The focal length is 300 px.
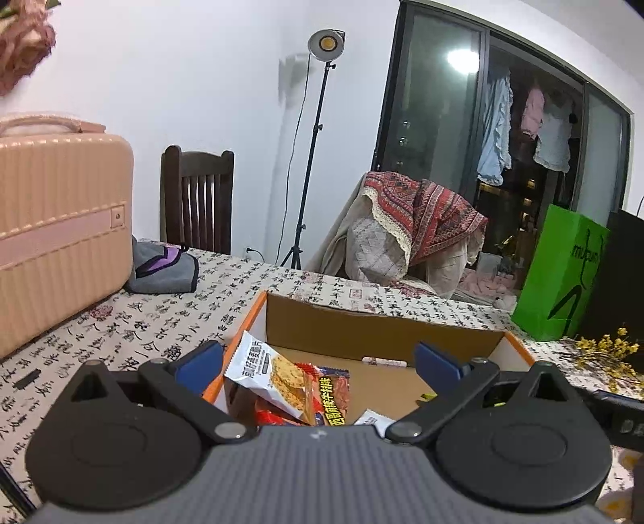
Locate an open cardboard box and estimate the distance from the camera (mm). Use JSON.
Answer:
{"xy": [382, 334], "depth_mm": 351}

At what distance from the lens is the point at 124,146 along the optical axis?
1.048 feet

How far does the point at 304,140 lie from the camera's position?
62.27 inches

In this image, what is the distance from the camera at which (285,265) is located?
1794mm

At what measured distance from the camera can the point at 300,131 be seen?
1.569 m

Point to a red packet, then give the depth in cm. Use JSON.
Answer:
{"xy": [330, 396], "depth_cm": 26.5}

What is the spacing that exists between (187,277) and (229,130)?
31.45 inches

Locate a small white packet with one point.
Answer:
[374, 419]

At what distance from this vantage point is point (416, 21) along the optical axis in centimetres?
147.1

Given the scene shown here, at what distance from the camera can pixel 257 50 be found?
1026 millimetres

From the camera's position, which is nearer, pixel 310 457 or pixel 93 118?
pixel 310 457

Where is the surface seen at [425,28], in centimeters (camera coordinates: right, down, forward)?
(72.9, -165.0, 148.4)

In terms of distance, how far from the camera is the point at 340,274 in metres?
1.186

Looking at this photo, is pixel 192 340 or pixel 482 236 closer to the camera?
pixel 192 340

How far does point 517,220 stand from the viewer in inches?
116.81

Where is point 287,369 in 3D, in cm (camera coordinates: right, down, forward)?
(-2.7, 8.5, 24.5)

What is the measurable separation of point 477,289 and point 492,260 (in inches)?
25.01

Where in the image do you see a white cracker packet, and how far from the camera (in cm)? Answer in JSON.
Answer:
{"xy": [269, 375], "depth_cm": 22.2}

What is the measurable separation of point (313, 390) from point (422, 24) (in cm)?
227.7

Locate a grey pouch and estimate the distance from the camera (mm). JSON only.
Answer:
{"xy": [165, 270], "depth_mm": 467}

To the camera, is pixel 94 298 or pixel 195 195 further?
pixel 195 195

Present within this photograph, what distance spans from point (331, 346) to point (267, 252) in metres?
1.553

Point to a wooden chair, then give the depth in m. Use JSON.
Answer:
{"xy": [197, 201], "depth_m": 0.853}
